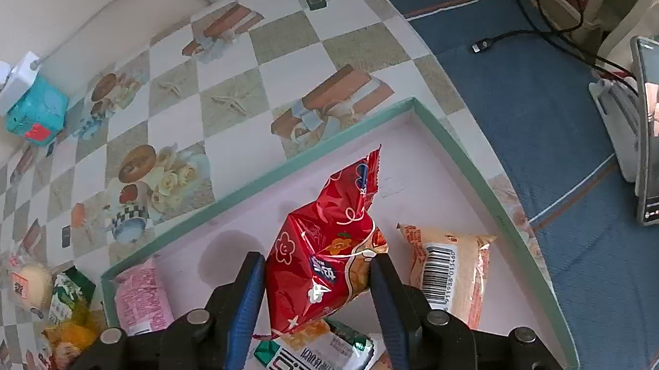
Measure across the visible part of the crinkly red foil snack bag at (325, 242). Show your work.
True size ≈ 4.0 cm
Opposite edges: (296, 209), (367, 288)
Size in the image = √((367 - 296)² + (288 - 209)²) = 106 px
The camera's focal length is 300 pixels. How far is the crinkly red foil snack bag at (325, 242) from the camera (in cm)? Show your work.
Depth = focal length × true size / size in the image = 300 × 4.0 / 106 = 11.3 cm
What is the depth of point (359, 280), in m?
0.104
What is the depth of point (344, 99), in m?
0.245
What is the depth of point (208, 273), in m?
0.213
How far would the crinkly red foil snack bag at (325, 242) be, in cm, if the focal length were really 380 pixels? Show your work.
Depth = focal length × true size / size in the image = 380 × 4.0 / 106 = 14.3 cm
